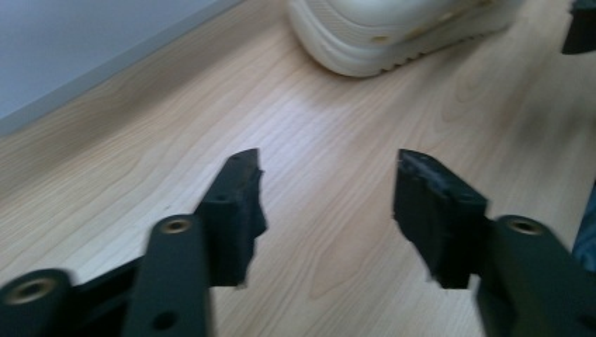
Input: Tell me how far into the scene the cream sole at <392, 35> sits, measured from the camera. (Unit: cm)
Output: 21.3
Input: How much distance separates the camera from pixel <187, 117>? (Unit: cm)
Output: 20.1
Input: Pixel <69, 252> and pixel <364, 216>: which of them is farther from the lens?
Output: pixel <364, 216>
Input: please estimate depth for pixel <96, 52>
(Unit: cm)
Output: 19.6
Input: Where along the depth axis is pixel <390, 289>, counting from the camera? (Unit: cm)
Output: 18.5
Input: Distance of the cream sole at <392, 35> relative to pixel <69, 252>? (Unit: cm)
Output: 23.6
